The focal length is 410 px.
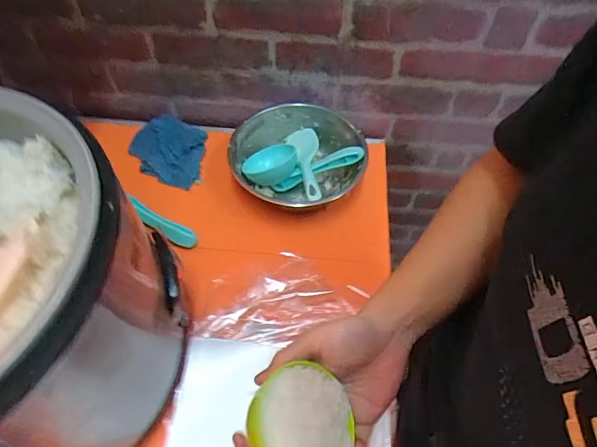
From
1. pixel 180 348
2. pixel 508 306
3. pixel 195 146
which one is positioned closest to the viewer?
pixel 508 306

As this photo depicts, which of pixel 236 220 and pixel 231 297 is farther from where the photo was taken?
pixel 236 220

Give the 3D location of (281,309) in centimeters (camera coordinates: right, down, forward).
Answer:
(-2.5, 12.9, 61.7)

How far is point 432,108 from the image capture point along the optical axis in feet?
2.594

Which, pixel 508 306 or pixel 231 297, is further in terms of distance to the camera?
pixel 231 297

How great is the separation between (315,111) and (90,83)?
438 millimetres

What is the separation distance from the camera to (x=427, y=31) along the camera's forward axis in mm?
671

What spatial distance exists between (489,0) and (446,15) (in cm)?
6.4

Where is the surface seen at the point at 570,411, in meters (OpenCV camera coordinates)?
(0.138, 0.095, 0.209)

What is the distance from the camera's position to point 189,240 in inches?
26.45

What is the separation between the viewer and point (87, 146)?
1.190ft

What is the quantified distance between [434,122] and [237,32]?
1.346 ft

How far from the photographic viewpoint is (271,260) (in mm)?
671

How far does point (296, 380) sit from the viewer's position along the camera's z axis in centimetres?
32.8

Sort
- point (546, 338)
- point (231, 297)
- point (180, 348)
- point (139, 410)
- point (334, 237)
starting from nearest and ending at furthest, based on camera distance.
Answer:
point (546, 338) < point (139, 410) < point (180, 348) < point (231, 297) < point (334, 237)

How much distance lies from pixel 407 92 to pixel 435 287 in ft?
1.614

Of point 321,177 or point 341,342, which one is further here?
point 321,177

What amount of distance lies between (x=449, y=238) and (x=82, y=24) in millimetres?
702

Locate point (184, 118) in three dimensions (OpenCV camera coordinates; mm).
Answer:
(-231, -215, 841)

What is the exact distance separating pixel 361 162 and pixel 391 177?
261 millimetres

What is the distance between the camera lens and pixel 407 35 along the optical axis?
2.238ft

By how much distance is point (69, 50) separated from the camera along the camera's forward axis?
748 millimetres

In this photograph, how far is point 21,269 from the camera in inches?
13.52
